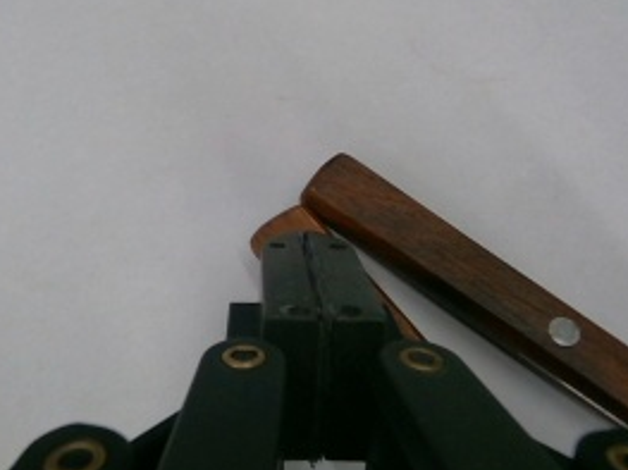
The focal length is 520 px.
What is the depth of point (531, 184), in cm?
12.8
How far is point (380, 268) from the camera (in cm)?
10.4
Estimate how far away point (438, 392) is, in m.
0.062
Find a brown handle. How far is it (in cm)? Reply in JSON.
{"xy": [445, 263], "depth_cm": 9.5}
